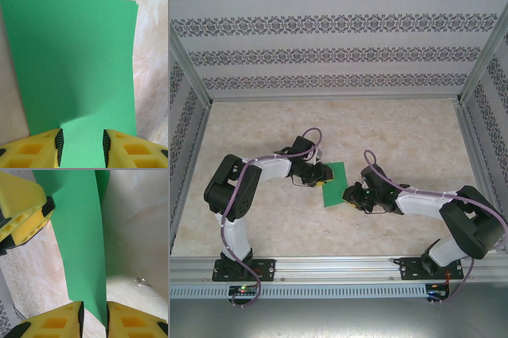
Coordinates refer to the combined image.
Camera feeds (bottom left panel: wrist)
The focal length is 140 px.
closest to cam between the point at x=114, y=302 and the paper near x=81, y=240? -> the point at x=114, y=302
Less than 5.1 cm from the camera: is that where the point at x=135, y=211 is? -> no
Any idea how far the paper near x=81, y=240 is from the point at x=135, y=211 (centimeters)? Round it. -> roughly 6 cm
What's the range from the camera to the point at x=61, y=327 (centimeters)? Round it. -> roughly 7 cm
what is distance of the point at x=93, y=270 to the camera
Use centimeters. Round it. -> roughly 12 cm
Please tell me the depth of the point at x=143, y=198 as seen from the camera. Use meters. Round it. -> roughly 0.08 m
